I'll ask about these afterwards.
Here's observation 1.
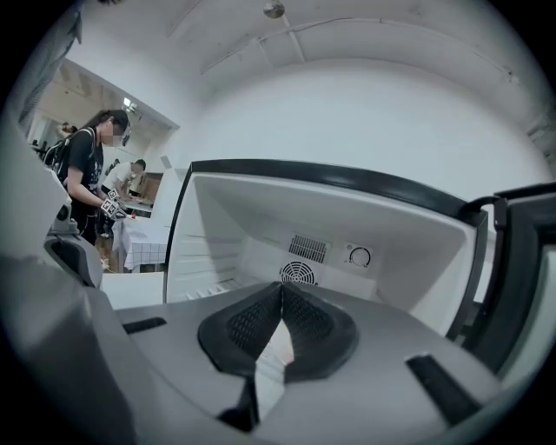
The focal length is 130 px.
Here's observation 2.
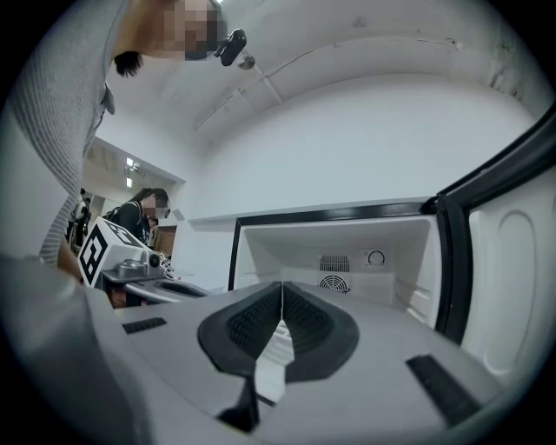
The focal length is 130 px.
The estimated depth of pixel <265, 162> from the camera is 124.9 cm.
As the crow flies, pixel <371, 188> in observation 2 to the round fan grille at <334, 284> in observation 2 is 65.6 cm.
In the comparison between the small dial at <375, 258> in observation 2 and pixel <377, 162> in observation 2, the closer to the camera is the small dial at <375, 258> in observation 2.
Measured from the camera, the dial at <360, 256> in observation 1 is 26.0 cm away.
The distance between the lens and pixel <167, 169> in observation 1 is 157.7 cm.
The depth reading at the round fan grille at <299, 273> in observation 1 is 30.4 cm.
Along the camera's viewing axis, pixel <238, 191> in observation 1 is 20.1 cm out.
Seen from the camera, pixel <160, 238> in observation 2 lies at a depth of 248.3 cm.
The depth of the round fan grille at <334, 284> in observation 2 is 35.0 cm.
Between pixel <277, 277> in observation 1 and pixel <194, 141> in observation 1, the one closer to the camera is pixel <277, 277> in observation 1.
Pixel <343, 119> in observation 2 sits 90.9 cm from the camera.
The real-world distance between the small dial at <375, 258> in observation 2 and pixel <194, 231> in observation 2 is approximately 213.4 cm.
